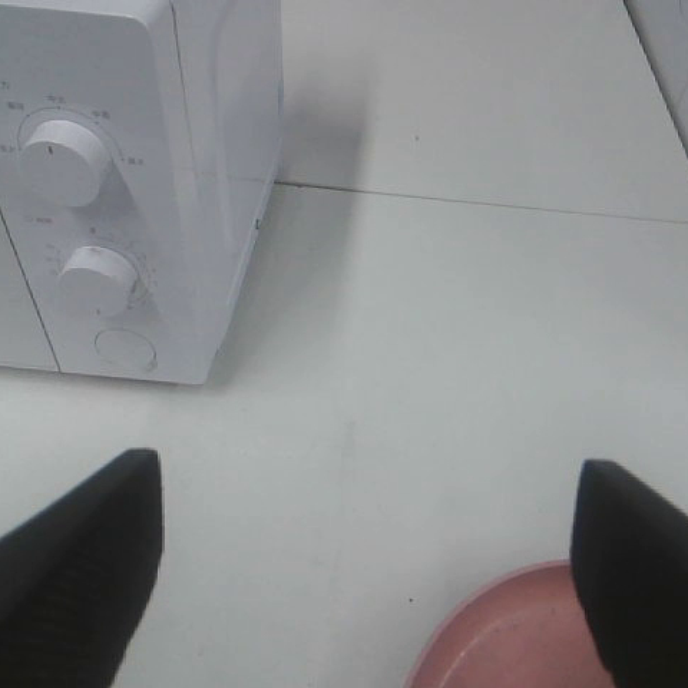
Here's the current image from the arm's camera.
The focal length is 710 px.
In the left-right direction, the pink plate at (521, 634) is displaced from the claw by 8 cm right.
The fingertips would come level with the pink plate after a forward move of 18 cm.
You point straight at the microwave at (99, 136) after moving 12 cm left and 3 cm up.
